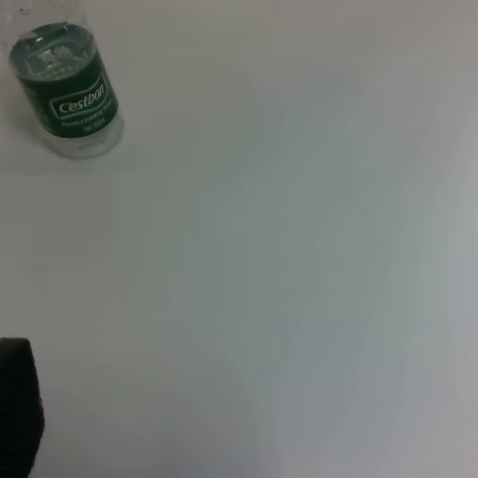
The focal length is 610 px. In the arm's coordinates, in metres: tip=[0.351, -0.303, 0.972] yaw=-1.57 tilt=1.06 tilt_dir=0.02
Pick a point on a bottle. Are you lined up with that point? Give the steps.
Bottle: at (40, 27)
Going straight down, the gripper lands: below the picture
Offset right in the picture: about -0.145 m
Offset up in the picture: about 0.267 m
Picture right, in the arm's axes = (cos(yaw), sin(yaw)) = (cos(-1.57), sin(-1.57)) = (0.001, -1.000)
Picture up, in the arm's axes = (-sin(yaw), cos(yaw)) = (1.000, 0.001)
Move = offset right * picture right + offset up * picture up = -0.145 * (0.001, -1.000) + 0.267 * (1.000, 0.001) = (0.267, 0.145) m
New position = tip + move = (0.351, -0.303) + (0.267, 0.145) = (0.618, -0.158) m
Length of the move = sqrt(0.267^2 + 0.145^2) = 0.304 m
Lined up (within 0.02 m)? 0.304 >= 0.02, so no
